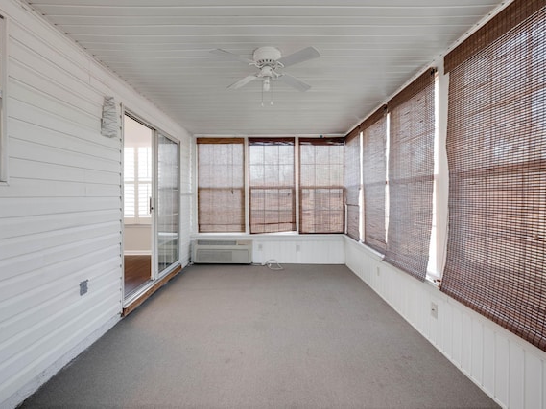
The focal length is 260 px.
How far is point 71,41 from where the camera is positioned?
218 centimetres

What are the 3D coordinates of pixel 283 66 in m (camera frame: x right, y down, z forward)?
(0.09, -1.10, 2.09)

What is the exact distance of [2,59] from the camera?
163cm

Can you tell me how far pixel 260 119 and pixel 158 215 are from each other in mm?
2125

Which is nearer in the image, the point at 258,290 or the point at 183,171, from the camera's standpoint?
the point at 258,290

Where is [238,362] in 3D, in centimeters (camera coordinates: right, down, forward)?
(-27, 125, 209)

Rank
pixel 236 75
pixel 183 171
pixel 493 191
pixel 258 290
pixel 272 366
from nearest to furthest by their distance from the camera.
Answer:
pixel 493 191 < pixel 272 366 < pixel 236 75 < pixel 258 290 < pixel 183 171

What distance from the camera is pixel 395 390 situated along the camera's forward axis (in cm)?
177

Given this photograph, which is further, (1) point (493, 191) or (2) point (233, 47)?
(2) point (233, 47)

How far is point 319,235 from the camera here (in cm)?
510

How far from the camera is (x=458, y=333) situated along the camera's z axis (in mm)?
1961

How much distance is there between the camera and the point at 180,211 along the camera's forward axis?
183 inches

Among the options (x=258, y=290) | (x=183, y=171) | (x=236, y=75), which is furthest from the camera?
(x=183, y=171)

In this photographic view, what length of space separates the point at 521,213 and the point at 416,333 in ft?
5.09

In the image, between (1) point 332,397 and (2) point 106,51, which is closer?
(1) point 332,397

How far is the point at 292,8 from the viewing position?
175 centimetres

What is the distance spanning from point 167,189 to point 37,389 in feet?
9.06

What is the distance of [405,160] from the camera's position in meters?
2.77

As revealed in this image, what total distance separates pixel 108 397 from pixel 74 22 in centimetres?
264

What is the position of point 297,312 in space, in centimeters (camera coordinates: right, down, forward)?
(29, 123, 298)

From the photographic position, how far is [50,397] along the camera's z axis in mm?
1764

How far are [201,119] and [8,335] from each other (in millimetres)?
3448

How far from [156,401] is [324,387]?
110cm
